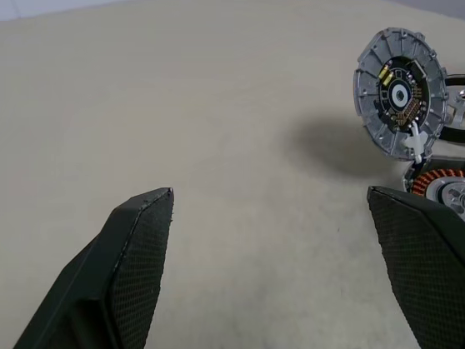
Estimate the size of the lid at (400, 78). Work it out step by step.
Actual size ~ 9.0 cm
Edges: (400, 28), (400, 159)
Apparent size = 159 - 28 = 131 px
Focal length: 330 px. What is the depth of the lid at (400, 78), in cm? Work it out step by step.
Depth = focal length * actual size / apparent size = 330 * 9.0 / 131 = 22.7 cm
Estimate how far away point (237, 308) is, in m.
0.18
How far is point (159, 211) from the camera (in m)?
0.09
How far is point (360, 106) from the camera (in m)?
0.22
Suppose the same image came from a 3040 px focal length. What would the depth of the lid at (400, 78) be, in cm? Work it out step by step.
Depth = focal length * actual size / apparent size = 3040 * 9.0 / 131 = 208.9 cm
